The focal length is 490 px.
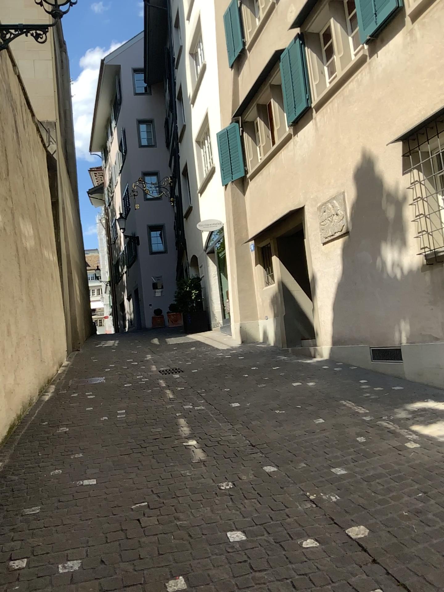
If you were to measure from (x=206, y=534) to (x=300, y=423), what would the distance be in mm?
2064

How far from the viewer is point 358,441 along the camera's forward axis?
13.3ft

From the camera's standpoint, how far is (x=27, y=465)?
3.92m

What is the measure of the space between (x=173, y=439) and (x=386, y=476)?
1859mm

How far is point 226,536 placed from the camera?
272 cm

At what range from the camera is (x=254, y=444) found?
419cm

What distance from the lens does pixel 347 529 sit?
274 centimetres

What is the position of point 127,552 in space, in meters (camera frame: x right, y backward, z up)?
(-0.51, -2.61, -1.37)

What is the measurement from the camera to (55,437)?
4559 mm

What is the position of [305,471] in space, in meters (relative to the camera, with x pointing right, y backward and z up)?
(0.59, -3.55, -1.28)

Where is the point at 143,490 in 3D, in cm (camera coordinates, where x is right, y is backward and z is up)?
(-54, -336, -133)

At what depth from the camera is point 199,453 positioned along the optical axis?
13.2ft

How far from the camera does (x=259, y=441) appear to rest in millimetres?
4234

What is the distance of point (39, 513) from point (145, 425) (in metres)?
1.77

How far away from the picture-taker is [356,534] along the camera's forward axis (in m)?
2.69
